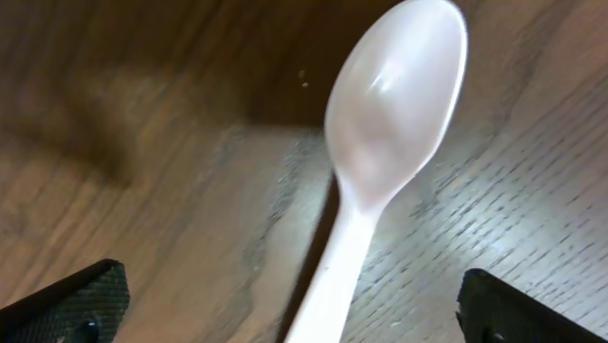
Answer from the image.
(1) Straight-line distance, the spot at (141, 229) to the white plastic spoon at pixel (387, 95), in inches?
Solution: Roughly 3.6 in in a straight line.
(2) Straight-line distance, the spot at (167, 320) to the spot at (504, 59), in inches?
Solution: Roughly 5.7 in in a straight line.
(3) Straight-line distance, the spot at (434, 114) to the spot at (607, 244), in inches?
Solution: Roughly 3.2 in in a straight line.
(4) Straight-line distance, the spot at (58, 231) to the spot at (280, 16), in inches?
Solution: Roughly 4.1 in in a straight line.
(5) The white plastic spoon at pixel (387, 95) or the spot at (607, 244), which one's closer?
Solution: Pretty sure it's the white plastic spoon at pixel (387, 95).
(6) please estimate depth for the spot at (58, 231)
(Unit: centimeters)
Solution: About 12.3 cm from the camera.
